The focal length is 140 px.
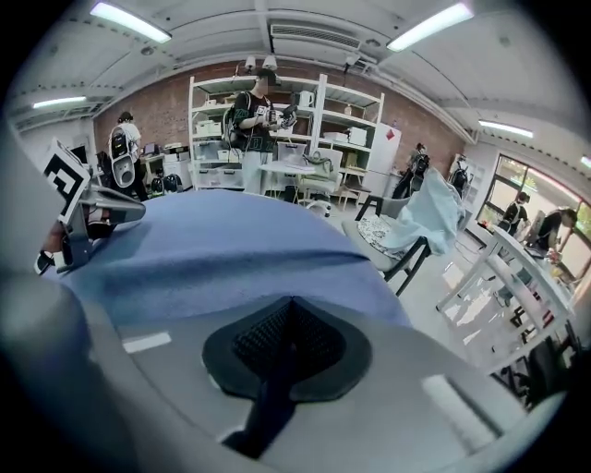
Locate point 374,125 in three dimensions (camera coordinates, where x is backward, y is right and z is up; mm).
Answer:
(-1712, 1288, 1722)

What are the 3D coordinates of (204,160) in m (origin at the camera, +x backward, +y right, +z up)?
(-1.895, -1.448, 1.185)

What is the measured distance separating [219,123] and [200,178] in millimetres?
942

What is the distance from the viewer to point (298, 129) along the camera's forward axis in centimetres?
225.0

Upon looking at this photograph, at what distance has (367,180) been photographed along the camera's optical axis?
7.520 ft

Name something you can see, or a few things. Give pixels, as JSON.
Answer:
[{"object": "tablecloth", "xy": [212, 240]}]

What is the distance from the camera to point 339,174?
72.98 inches

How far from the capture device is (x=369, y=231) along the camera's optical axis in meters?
0.778

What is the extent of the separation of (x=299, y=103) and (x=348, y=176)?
152.1 centimetres

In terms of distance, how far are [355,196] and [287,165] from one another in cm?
168.6

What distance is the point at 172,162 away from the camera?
6.326 feet

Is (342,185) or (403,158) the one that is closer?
(342,185)

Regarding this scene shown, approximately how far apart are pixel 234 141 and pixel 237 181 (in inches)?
40.50

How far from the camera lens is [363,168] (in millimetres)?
2188

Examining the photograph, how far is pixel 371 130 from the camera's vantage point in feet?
6.040

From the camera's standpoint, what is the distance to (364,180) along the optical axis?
2.292 meters

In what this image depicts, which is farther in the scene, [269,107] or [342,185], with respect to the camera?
[342,185]

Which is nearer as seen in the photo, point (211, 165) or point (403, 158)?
point (211, 165)
